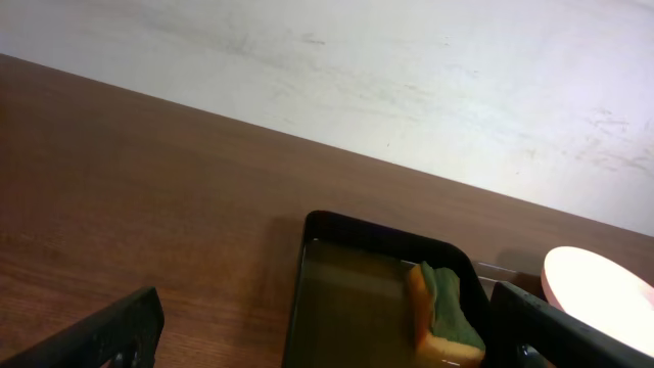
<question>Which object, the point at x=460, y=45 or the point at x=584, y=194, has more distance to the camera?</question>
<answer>point at x=584, y=194</answer>
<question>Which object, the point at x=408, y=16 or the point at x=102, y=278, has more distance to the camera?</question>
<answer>point at x=408, y=16</answer>
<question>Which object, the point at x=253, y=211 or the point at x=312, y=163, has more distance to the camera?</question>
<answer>point at x=312, y=163</answer>
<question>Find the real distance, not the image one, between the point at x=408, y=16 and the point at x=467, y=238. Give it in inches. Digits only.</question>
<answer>14.0</answer>
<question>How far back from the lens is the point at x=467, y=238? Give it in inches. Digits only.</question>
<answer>19.2</answer>
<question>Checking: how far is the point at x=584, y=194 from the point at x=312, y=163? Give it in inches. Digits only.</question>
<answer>22.2</answer>
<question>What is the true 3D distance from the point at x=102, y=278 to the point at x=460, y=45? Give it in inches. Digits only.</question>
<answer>22.6</answer>
